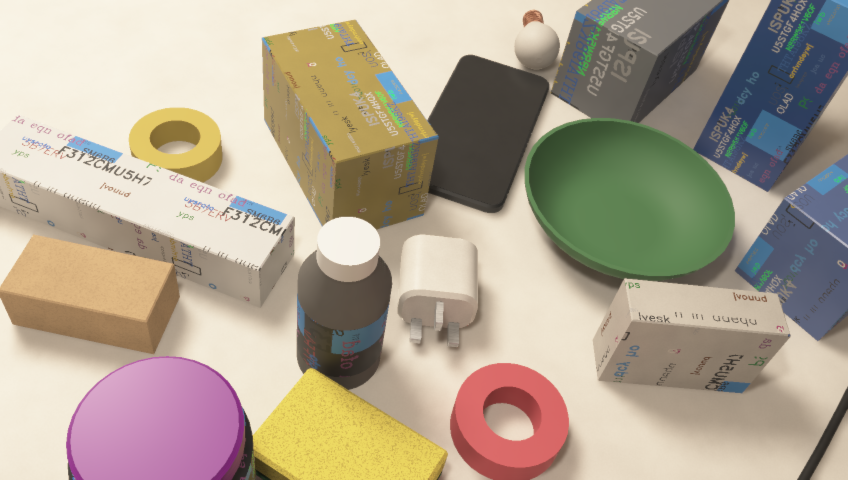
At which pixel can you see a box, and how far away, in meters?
(633, 54), 0.573 meters

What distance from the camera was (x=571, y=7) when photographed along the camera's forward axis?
0.724 m

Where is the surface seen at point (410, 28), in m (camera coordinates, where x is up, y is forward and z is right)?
(0.174, 0.674, -0.011)

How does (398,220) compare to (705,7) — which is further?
(705,7)

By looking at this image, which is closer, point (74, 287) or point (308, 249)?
point (74, 287)

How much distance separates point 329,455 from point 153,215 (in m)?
0.175

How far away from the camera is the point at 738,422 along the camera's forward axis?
472mm

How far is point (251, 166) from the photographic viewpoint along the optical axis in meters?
0.552

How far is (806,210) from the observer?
0.486m

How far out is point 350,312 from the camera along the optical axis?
398mm

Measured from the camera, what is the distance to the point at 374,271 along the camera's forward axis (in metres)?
0.398

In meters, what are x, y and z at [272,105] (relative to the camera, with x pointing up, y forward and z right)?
(0.090, 0.550, -0.102)

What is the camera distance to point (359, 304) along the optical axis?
0.397m

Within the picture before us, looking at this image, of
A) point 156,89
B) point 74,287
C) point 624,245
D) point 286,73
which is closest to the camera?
point 74,287

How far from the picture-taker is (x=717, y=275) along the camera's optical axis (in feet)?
1.780

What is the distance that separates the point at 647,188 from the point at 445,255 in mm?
182

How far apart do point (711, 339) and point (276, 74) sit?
306 millimetres

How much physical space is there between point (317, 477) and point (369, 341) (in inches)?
2.85
